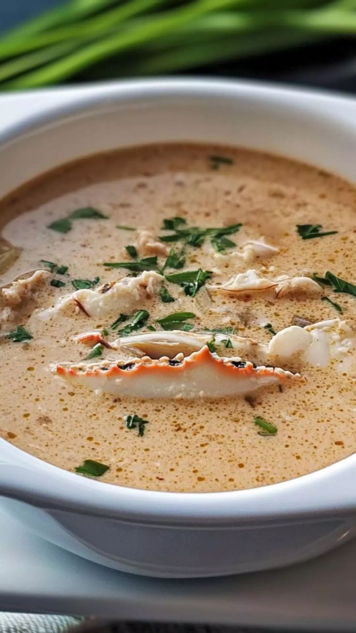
In the real world, how long is the green herb flake seen at x=135, y=264, in cm? -> Estimated 1.5 cm.
